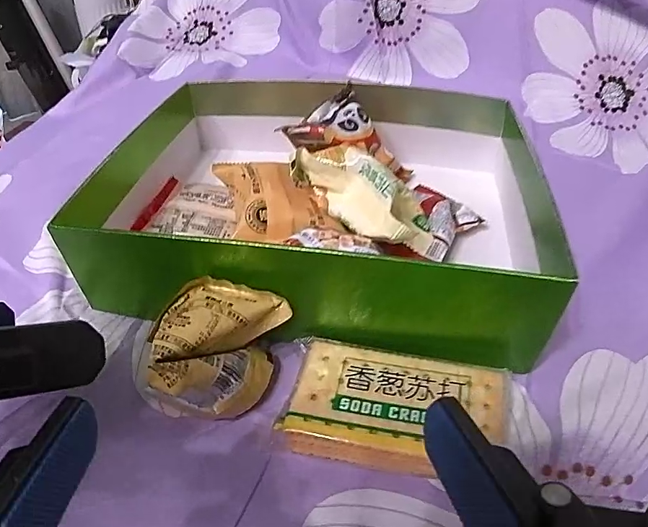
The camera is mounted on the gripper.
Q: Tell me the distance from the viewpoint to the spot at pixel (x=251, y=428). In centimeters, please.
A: 19.8 cm.
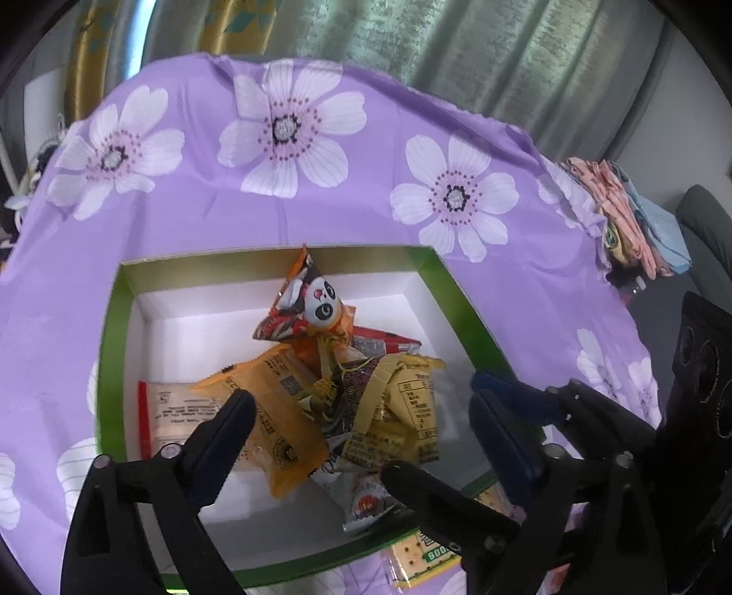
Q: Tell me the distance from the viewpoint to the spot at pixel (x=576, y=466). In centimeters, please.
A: 5.2 cm.
